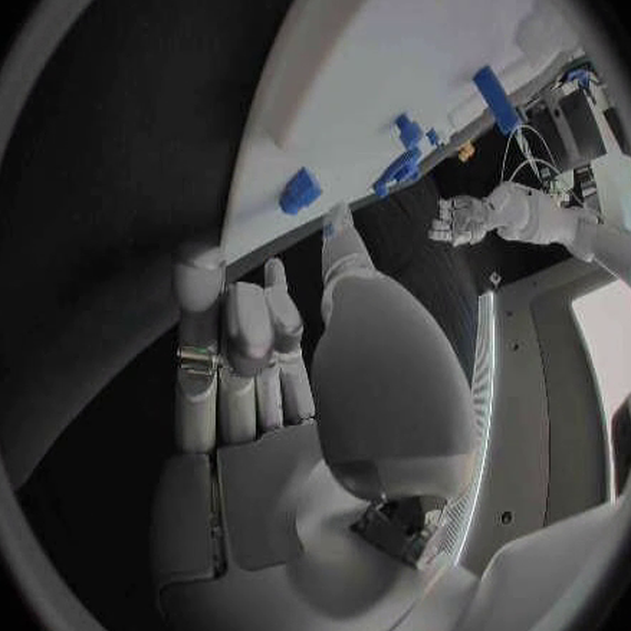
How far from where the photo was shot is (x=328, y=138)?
6.8 cm

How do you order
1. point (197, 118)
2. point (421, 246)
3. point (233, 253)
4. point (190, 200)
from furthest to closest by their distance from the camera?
point (421, 246) → point (233, 253) → point (190, 200) → point (197, 118)

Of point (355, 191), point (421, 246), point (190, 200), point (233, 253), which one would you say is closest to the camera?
point (190, 200)

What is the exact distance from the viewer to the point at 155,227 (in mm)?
65

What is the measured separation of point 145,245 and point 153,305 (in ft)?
0.211

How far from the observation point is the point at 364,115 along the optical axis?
0.214 ft

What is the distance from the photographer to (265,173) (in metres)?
0.084

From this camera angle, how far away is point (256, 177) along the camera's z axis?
0.082 meters

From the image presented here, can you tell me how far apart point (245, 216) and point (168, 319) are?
0.122 metres

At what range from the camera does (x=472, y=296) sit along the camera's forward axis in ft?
7.718

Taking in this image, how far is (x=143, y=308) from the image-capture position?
10.5 centimetres

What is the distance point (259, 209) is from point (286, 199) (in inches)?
0.72

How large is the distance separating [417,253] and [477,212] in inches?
46.80

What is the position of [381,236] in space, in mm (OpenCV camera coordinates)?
(415, -396, 1133)

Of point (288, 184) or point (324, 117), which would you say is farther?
point (288, 184)

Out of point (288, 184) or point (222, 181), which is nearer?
point (222, 181)

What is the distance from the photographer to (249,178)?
0.080 m

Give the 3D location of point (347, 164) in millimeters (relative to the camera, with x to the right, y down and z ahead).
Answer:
(26, -98, 137)

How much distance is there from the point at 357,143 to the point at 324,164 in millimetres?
30

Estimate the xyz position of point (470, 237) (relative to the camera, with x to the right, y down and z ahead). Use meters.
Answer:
(0.356, -0.140, 0.345)

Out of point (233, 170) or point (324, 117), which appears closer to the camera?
point (324, 117)

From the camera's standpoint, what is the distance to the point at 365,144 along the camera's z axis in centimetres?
10.0

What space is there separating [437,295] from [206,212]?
183.3 centimetres
